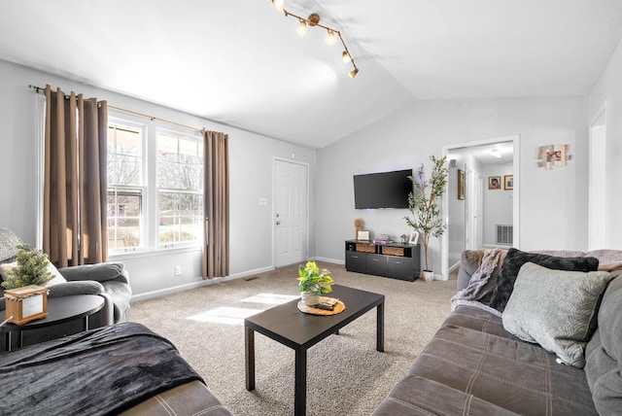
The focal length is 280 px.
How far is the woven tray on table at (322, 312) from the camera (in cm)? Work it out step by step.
Opposite edges: (297, 308), (345, 308)
Physical size: about 32.8 cm
Apparent size = 345 - 297 = 48 px
Depth = focal length * physical size / apparent size = 280 * 32.8 / 48 = 191.3 cm
